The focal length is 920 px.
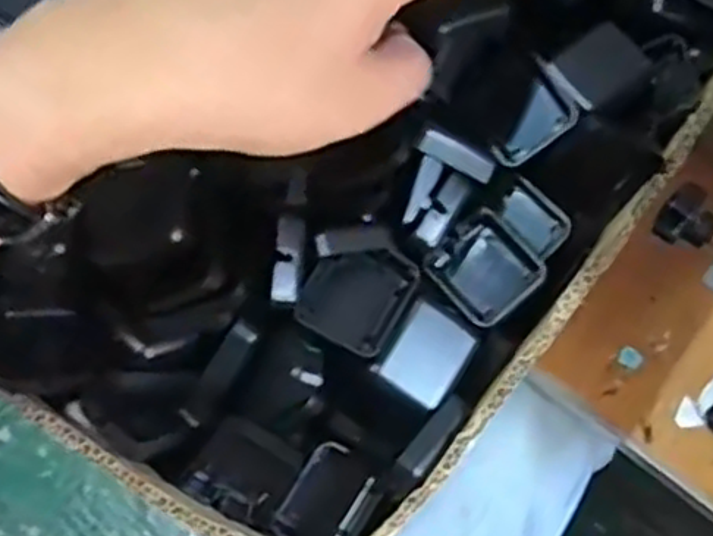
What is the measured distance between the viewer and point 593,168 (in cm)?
40.7

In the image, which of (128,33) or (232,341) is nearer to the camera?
(128,33)

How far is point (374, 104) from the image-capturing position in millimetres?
342

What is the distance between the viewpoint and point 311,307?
387 millimetres

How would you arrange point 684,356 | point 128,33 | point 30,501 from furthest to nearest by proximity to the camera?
point 30,501
point 684,356
point 128,33

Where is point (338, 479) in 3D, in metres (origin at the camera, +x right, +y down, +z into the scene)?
(-0.008, 0.093, 0.404)

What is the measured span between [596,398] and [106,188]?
0.923 ft

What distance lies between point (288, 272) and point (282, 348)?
0.04m

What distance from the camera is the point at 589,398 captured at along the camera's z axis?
0.50 meters

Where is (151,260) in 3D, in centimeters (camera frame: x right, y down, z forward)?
(-8.2, -0.3, 38.5)

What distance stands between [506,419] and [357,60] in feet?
0.86

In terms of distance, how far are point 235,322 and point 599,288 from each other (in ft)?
0.78

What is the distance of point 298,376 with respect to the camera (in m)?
0.37

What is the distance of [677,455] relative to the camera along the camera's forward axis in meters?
0.49

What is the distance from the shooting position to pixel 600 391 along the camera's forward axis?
1.649 ft

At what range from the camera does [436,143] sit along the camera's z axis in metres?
0.39

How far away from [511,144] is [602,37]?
63 mm

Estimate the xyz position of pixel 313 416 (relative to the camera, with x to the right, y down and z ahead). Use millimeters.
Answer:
(-18, 62, 389)

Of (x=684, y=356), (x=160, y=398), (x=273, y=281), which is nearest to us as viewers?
(x=273, y=281)

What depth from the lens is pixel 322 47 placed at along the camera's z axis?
31.6 cm

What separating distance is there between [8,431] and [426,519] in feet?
2.81

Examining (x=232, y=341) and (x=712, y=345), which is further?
(x=712, y=345)

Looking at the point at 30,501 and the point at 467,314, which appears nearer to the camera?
the point at 467,314
